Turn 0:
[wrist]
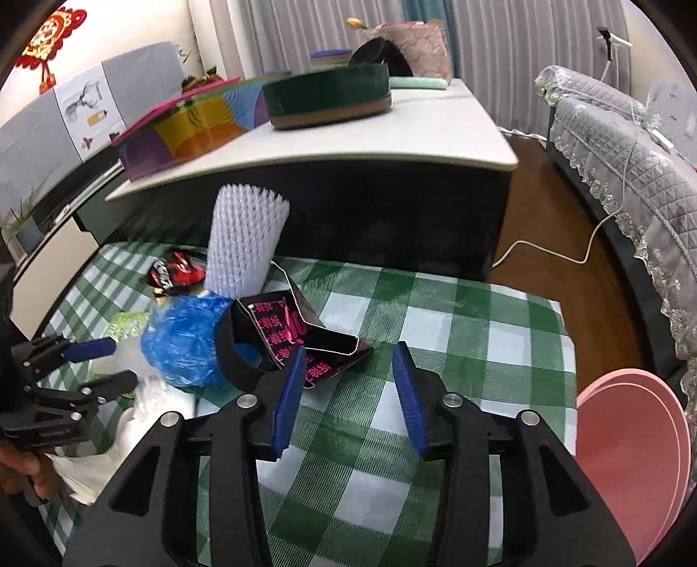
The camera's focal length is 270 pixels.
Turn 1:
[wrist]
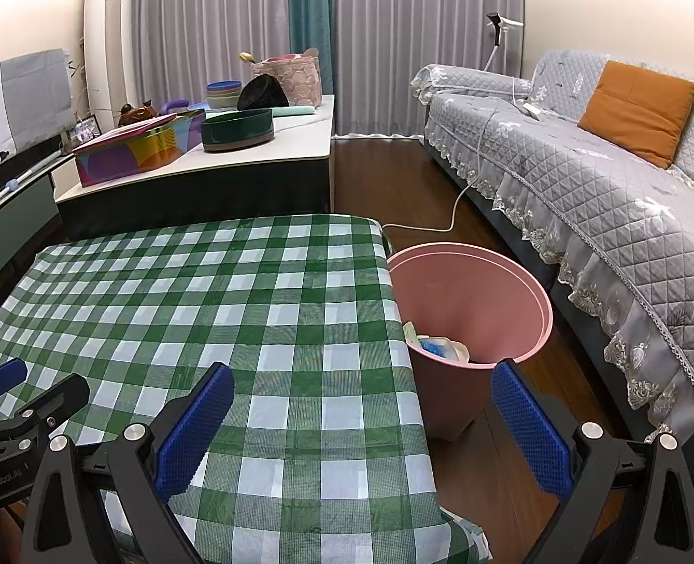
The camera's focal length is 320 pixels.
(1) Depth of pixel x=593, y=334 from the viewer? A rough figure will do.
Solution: 52 centimetres
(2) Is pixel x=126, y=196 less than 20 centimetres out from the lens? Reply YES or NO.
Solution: NO
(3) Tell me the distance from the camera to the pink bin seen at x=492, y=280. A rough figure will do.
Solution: 48 centimetres
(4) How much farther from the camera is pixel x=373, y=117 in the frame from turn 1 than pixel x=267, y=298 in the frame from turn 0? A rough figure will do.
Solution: 196 centimetres
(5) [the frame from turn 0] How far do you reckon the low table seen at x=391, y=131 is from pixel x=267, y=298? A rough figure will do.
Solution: 16 centimetres
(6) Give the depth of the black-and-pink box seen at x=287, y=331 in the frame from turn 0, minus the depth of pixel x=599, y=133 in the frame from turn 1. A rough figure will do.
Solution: -70 centimetres
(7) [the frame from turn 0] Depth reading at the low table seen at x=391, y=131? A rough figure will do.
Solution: 18 centimetres
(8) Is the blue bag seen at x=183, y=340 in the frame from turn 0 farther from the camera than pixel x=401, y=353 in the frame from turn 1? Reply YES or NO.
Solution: NO
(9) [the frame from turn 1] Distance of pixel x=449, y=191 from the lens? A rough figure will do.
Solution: 136 centimetres
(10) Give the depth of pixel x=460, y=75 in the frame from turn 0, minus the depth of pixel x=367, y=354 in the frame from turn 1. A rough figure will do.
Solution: 102 centimetres
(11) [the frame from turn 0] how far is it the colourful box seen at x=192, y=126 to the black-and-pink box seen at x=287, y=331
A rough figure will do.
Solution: 26 centimetres
